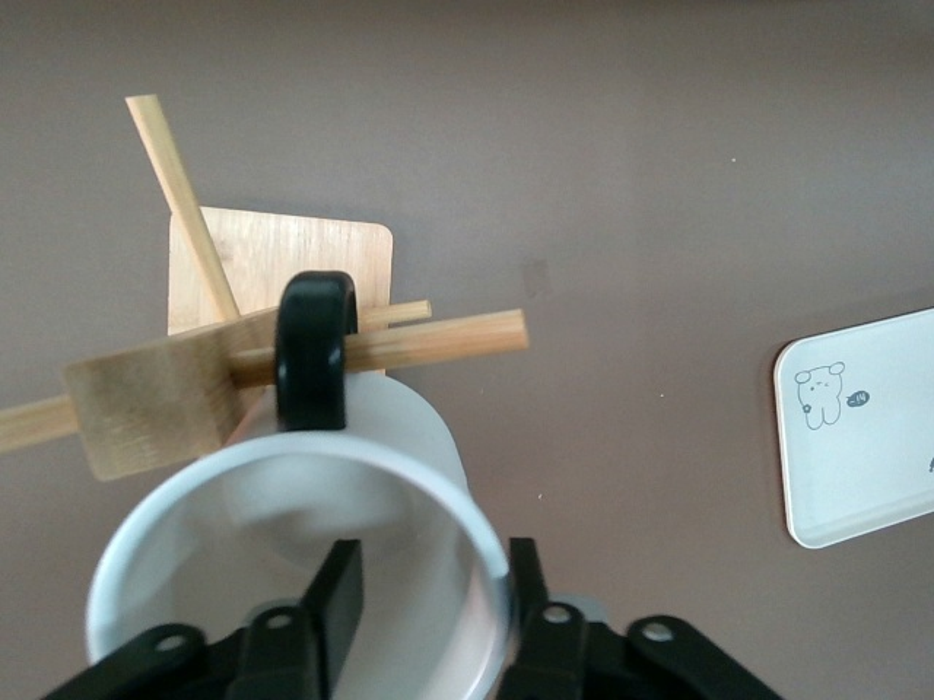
Which of the black handle or the cup sits with a smaller gap to the image's upper border? -> The black handle.
Dragging the black handle to the right in the image: toward the centre or away from the centre? -> Toward the centre.
In image coordinates where y increases downward, which object has the smaller y value: the cup or the black handle? -> The black handle.
